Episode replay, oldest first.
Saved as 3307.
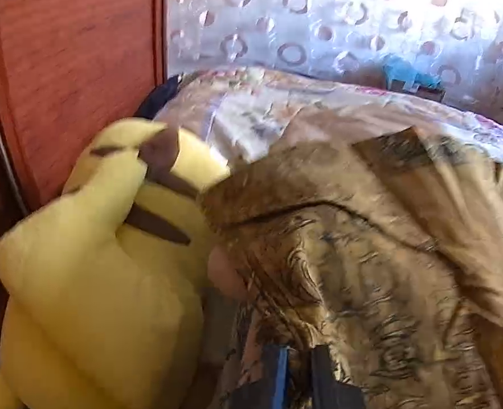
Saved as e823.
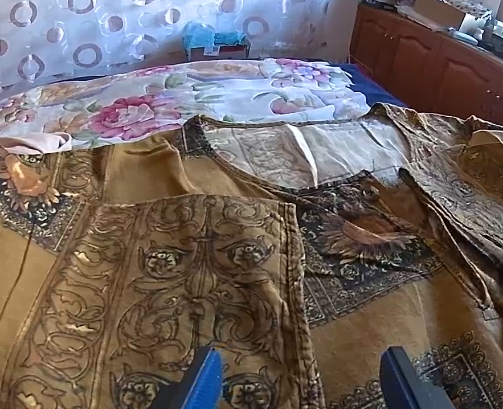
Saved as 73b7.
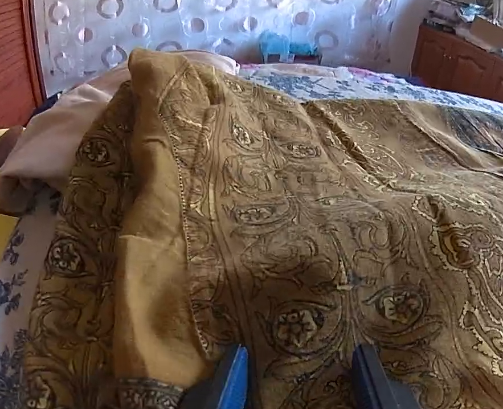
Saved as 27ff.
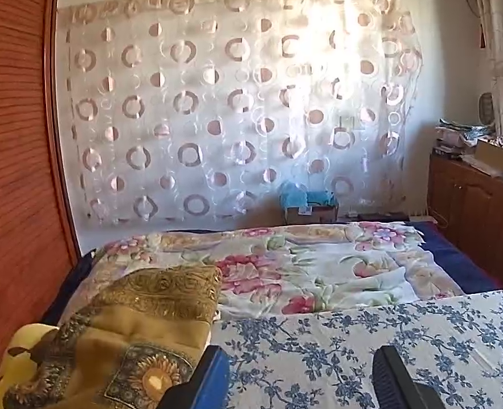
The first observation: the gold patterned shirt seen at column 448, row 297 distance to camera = 0.144 m.
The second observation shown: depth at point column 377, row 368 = 0.127 m.
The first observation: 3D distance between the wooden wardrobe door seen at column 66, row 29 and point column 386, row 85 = 1.659 m.
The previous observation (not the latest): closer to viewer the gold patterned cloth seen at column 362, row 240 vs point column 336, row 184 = The gold patterned cloth seen at column 362, row 240.
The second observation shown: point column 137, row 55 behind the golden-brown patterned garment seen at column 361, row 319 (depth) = 1.541 m.
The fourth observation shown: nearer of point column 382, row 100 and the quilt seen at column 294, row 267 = The quilt seen at column 294, row 267.
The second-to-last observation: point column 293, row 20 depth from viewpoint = 1.845 m.
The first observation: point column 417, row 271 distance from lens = 0.148 m.
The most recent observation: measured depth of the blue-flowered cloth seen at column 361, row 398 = 0.309 m.
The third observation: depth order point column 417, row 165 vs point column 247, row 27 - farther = Point column 247, row 27.
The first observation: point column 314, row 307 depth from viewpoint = 0.127 m.
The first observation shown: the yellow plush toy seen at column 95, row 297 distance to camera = 0.238 m.
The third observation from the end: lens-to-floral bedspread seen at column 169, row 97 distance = 1.006 m.
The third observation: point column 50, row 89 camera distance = 1.801 m.
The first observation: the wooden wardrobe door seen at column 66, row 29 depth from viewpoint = 0.545 m.
